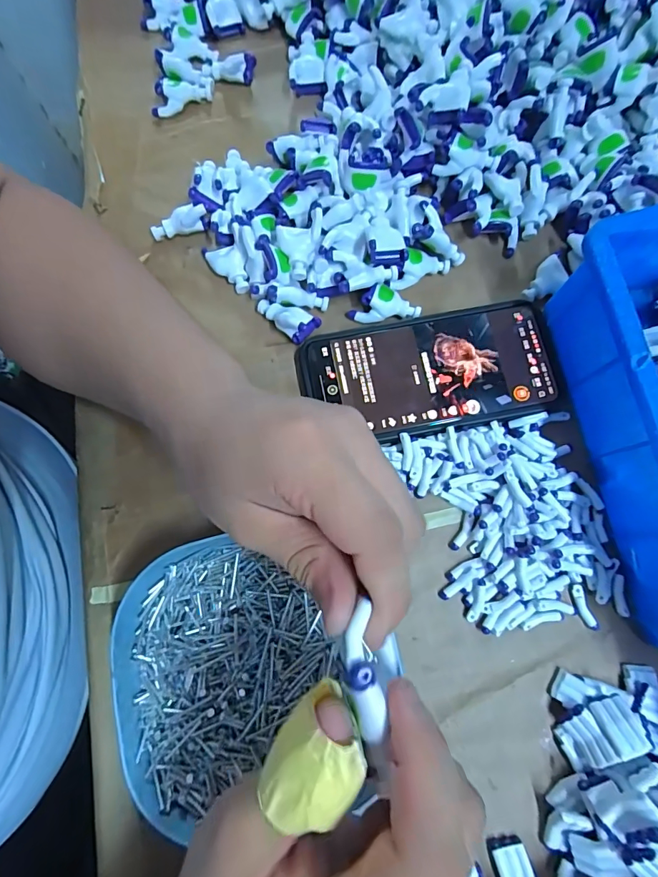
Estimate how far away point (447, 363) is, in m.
0.28
